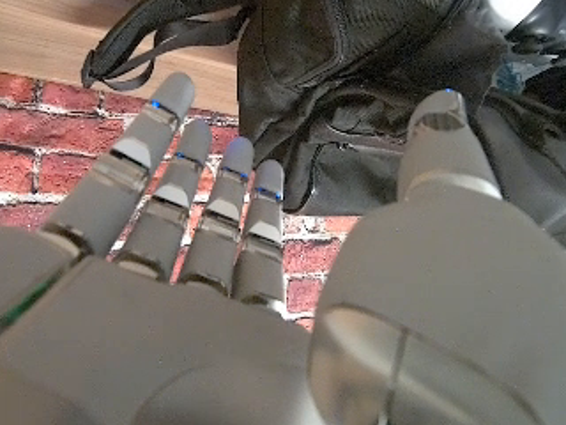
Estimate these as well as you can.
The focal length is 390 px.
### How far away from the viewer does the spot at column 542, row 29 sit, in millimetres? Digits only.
263

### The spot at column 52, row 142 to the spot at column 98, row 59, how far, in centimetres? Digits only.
26.1

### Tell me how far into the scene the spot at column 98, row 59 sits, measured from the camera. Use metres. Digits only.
0.382

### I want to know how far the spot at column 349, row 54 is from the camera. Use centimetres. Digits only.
26.0

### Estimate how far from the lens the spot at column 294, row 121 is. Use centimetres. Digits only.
34.4

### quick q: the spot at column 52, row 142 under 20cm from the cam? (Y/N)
N.

